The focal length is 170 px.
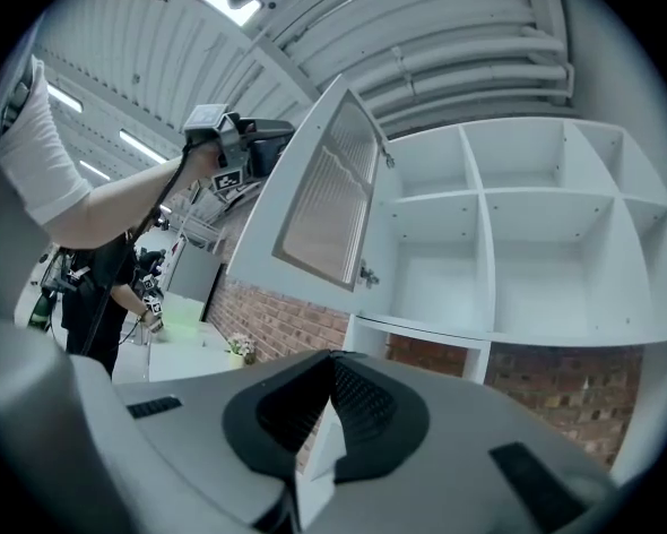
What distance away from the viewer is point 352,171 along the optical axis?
37.9 centimetres

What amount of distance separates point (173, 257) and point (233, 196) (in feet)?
4.232

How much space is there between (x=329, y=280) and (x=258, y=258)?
0.147 meters

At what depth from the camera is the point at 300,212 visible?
0.877 feet

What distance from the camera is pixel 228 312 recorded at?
1.469m

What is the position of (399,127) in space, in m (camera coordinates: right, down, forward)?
(0.488, -1.020, 0.998)

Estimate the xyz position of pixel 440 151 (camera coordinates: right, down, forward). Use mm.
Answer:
(409, -441, 516)

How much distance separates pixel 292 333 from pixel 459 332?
84.8cm

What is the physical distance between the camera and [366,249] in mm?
429

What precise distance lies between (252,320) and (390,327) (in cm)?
114.8

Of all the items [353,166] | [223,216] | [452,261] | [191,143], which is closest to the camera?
[191,143]

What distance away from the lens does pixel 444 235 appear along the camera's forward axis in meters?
0.522

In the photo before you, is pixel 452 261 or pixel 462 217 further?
pixel 452 261

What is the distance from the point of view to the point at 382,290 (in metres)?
0.513

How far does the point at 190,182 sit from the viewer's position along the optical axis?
227 mm

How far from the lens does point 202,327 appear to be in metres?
1.379

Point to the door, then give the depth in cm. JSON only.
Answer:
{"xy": [322, 200], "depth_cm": 30.6}

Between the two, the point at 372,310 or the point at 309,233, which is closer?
the point at 309,233
